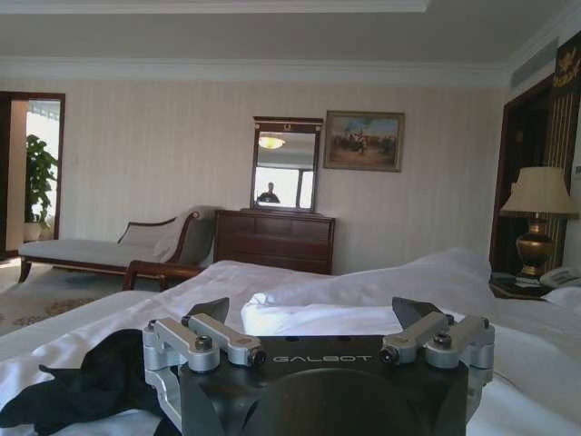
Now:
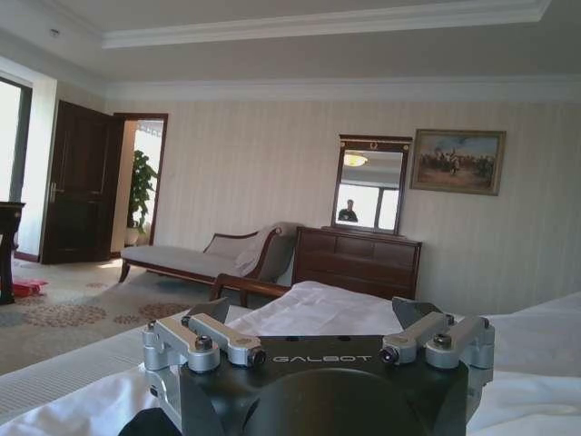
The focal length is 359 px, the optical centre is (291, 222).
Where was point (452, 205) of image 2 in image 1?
[362, 183]
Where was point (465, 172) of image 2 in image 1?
[371, 151]
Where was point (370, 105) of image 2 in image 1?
[282, 87]
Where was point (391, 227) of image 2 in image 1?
[308, 206]
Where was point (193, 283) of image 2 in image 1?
[109, 277]
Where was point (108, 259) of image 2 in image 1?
[4, 258]
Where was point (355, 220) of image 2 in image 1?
[276, 201]
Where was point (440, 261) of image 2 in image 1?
[353, 235]
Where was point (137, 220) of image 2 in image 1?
[38, 213]
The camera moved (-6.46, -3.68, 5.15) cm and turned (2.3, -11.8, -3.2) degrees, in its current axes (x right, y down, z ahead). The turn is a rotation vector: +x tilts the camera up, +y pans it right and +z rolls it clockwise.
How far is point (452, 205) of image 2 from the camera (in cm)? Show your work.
Same point in image 1: (362, 183)
Lens distortion: small
Corrected for the turn = (362, 183) rotated by (-2.3, 11.8, 3.2) degrees = (445, 202)
Shift in x = 445 - 452 = -7 px, too small to triangulate
Estimated depth ≈ 343.2 cm
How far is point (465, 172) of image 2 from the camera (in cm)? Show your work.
Same point in image 1: (371, 151)
Lens distortion: small
Corrected for the turn = (371, 151) rotated by (-2.3, 11.8, 3.2) degrees = (456, 168)
Shift in x = 456 - 465 = -9 px, too small to triangulate
Estimated depth ≈ 339.9 cm
